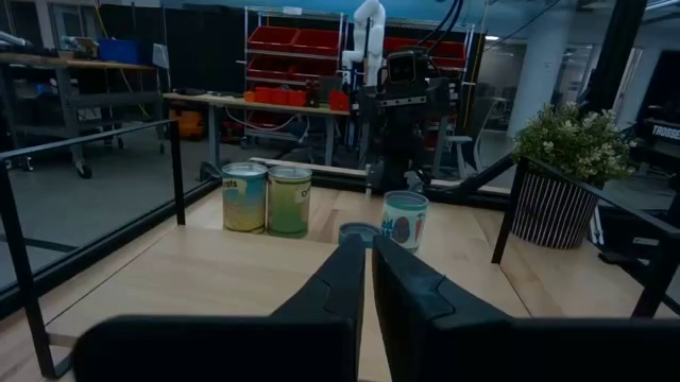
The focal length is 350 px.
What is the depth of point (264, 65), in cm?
353.0
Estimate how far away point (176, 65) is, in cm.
360.0
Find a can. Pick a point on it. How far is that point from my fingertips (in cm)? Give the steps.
Where the fingertips would meet: at (374, 254), depth ≈ 11.0 cm
Can: at (244, 196), depth ≈ 50.7 cm
Ahead = object depth - fingertip depth = 50.7 - 11.0 = 39.7 cm
Right of the fingertips ≈ -15.4 cm
Down from the fingertips ≈ -1.6 cm
Total distance = sqrt(ahead^2 + right^2 + down^2) = sqrt(39.7^2 + (-15.4)^2 + (-1.6)^2) = 42.6 cm
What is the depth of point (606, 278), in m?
0.490
